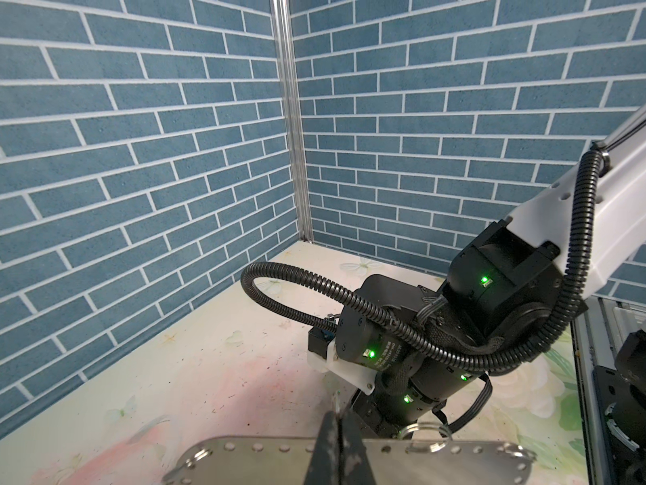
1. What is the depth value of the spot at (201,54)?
23.2 inches
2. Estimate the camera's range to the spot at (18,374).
17.0 inches
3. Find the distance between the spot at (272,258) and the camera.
31.7 inches
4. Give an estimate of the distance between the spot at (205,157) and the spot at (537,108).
26.3 inches
